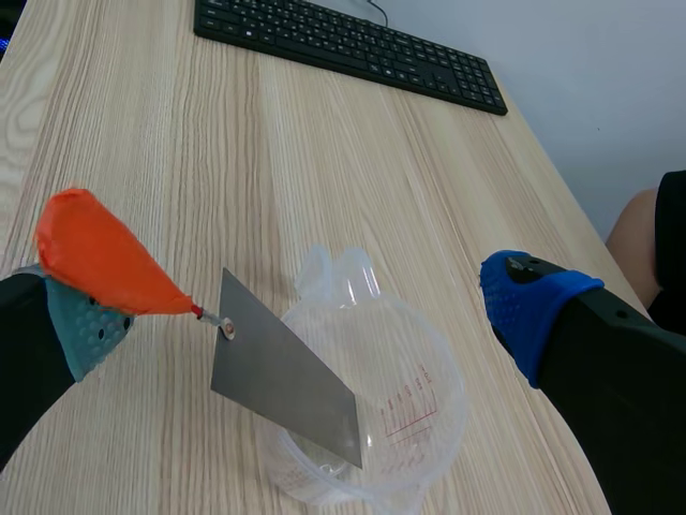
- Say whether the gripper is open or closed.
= Open, with its fingers apart.
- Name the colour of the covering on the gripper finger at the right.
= The covering on the right gripper finger is blue.
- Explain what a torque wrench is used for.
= A torque wrench is used to tighten nuts and bolts to a set amount of turning force.
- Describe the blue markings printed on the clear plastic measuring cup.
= The markings printed on the clear plastic measuring cup are red, not blue.
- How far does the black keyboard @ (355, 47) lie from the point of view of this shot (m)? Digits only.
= 0.506
